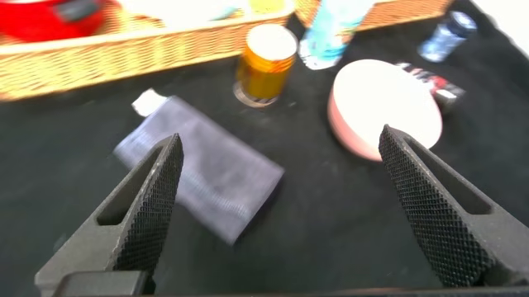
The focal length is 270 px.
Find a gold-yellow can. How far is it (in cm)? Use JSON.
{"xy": [269, 53], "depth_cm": 31.3}
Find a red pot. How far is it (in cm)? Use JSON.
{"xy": [35, 20], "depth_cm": 29.6}
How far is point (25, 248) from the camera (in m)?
0.24
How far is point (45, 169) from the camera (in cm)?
27.3
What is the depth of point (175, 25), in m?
0.36
